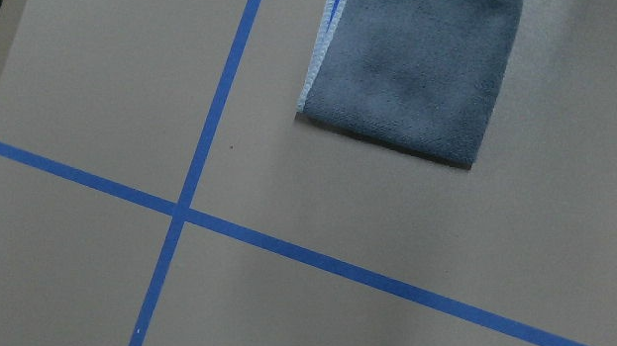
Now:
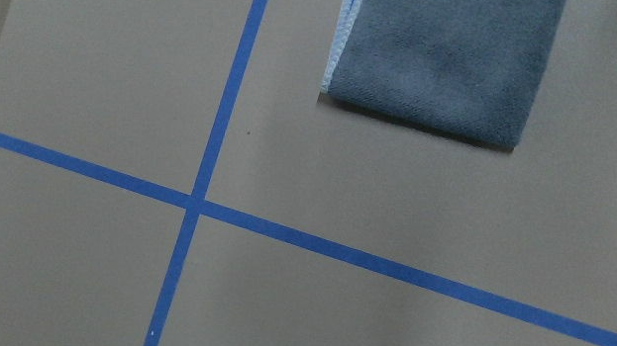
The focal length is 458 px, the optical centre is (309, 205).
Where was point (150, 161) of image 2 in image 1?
[140, 172]
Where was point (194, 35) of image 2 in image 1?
[184, 57]
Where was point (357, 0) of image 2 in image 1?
[330, 29]
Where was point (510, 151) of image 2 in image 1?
[468, 168]
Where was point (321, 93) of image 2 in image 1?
[297, 112]
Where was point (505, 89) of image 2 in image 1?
[462, 111]
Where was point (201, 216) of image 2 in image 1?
[186, 224]
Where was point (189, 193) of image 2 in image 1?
[175, 201]
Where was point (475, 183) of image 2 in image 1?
[436, 196]
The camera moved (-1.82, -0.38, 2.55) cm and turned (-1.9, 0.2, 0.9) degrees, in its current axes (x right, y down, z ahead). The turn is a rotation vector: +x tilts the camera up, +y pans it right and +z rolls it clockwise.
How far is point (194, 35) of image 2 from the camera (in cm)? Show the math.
Same point in image 1: (184, 57)
Lens distortion: small
Corrected for the turn = (184, 57) rotated by (1.9, -0.2, -0.9) degrees = (178, 42)
Disparity in x = 178 - 194 = -16 px
Pixels from centre = 178 - 309 = -131 px
Depth = (focal length * move right - pixels from centre * move ahead) / disparity = (458 * (-1.82) - (-131) * 2.55) / (-16) = (-833.56 - (-334.05)) / (-16) = -499.51 / (-16) = 31.2 cm
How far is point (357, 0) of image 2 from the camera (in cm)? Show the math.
Same point in image 1: (330, 29)
Lens distortion: small
Corrected for the turn = (330, 29) rotated by (1.9, -0.2, -0.9) degrees = (326, 11)
Disparity in x = 326 - 357 = -31 px
Pixels from centre = 326 - 309 = 17 px
Depth = (focal length * move right - pixels from centre * move ahead) / disparity = (458 * (-1.82) - 17 * 2.55) / (-31) = (-833.56 - 43.35) / (-31) = -876.91 / (-31) = 28.3 cm
